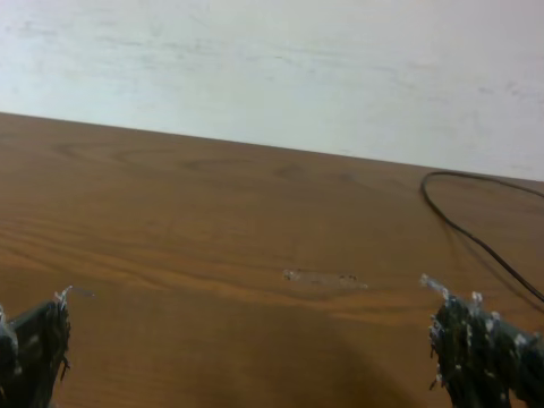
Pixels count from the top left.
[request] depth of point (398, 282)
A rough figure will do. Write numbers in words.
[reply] Fifteen inches
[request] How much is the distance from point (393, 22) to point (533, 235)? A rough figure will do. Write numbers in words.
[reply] Thirteen inches
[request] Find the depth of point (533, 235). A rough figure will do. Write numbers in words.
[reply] Nineteen inches
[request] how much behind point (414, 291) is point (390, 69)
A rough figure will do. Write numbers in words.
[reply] Seven inches
